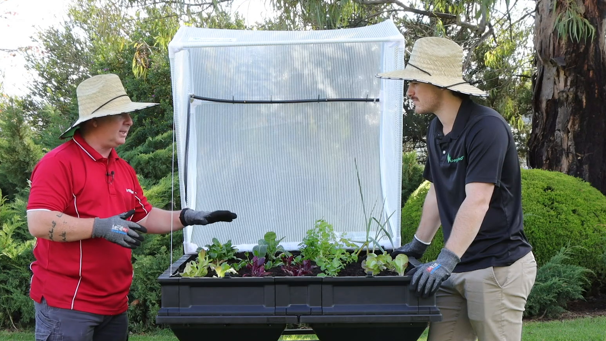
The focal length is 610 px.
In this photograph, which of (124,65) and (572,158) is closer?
(572,158)

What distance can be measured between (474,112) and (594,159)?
4.50 meters

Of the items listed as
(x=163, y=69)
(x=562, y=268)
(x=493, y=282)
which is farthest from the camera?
(x=163, y=69)

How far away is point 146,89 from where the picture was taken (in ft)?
25.0

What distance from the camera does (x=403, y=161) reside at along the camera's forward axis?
7716 millimetres

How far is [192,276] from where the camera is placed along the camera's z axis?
2171mm

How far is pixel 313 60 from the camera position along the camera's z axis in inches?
123

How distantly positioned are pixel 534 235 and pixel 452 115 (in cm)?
322

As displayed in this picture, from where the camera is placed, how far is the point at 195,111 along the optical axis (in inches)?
122

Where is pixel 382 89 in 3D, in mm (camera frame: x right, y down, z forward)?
(410, -417, 3156)

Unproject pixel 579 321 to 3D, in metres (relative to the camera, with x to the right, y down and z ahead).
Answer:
(2.15, 1.18, 4.80)

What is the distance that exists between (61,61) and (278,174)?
8269 millimetres

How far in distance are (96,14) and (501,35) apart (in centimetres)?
521

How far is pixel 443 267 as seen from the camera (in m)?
2.03

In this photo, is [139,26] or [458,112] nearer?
[458,112]

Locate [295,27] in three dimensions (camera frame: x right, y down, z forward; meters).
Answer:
(-0.09, -1.60, 6.83)

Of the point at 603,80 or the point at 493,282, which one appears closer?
the point at 493,282

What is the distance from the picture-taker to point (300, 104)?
3211 mm

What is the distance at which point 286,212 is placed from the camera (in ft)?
10.4

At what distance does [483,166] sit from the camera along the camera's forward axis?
216 cm

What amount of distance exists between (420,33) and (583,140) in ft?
8.95

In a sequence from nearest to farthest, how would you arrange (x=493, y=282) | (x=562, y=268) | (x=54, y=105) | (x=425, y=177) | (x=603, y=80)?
(x=493, y=282) < (x=425, y=177) < (x=562, y=268) < (x=603, y=80) < (x=54, y=105)

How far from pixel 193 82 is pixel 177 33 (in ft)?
0.84
